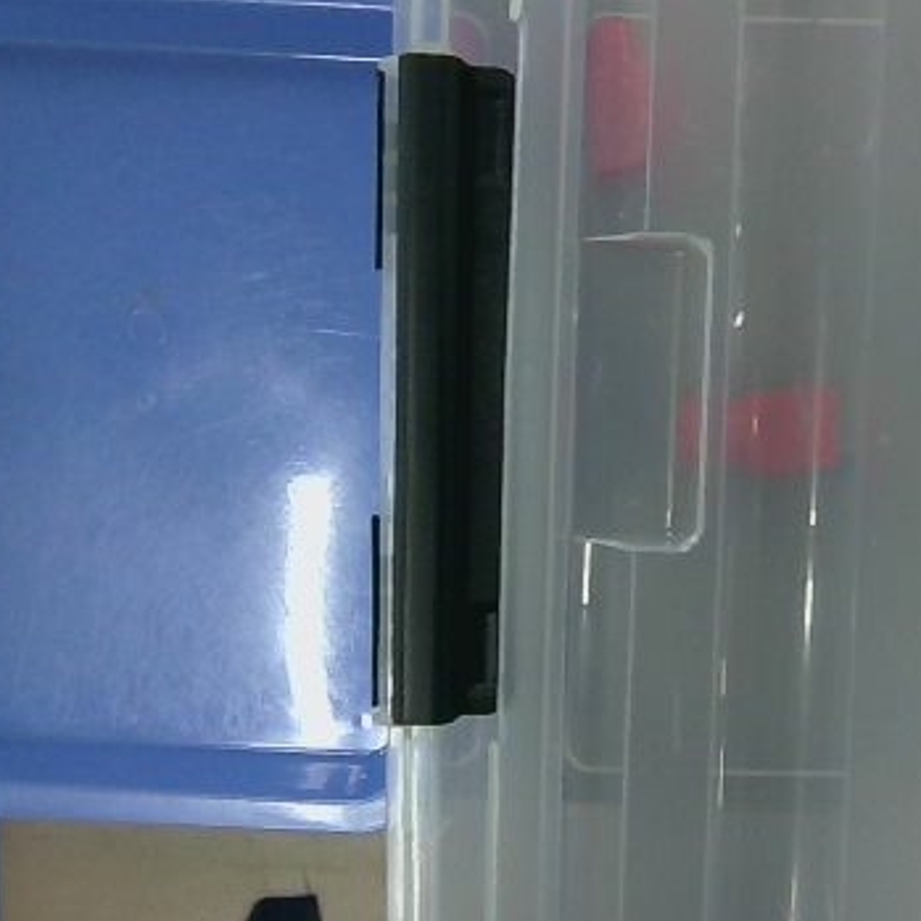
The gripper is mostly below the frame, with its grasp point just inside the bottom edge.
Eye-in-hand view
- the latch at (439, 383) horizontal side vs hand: left
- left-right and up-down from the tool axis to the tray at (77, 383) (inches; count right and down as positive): (-8.9, -2.2)
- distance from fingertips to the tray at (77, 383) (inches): 16.2
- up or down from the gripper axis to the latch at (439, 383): up
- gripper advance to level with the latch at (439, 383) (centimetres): 16.7
